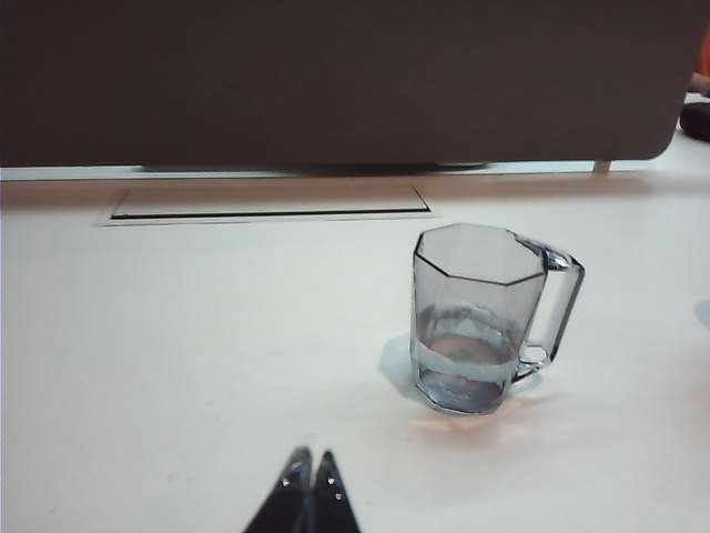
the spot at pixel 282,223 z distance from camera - 59 cm
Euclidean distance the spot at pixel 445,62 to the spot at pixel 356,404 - 50 cm
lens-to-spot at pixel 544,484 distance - 28 cm
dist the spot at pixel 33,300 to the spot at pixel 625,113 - 78 cm
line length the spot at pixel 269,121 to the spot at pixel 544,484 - 55 cm
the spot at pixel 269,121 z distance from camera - 67 cm
